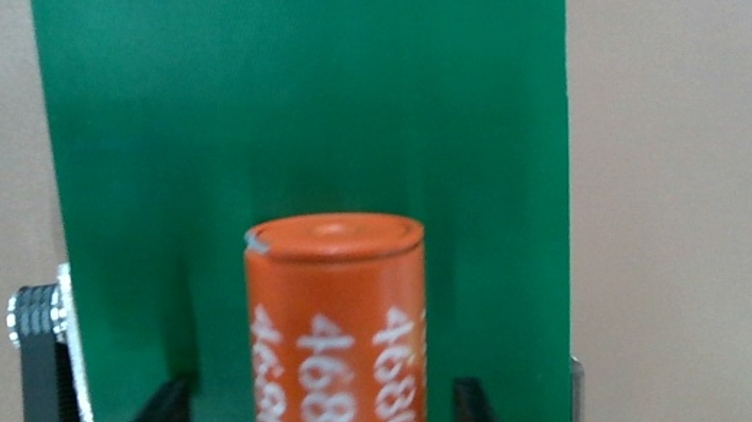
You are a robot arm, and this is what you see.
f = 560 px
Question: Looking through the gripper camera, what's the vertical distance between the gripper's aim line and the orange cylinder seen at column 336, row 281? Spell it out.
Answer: up: five centimetres

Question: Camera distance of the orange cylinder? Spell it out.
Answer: twelve centimetres

